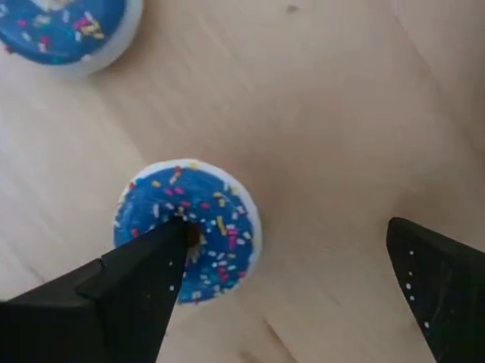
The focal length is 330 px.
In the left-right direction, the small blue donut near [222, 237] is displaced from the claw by 0.9 in to the left.
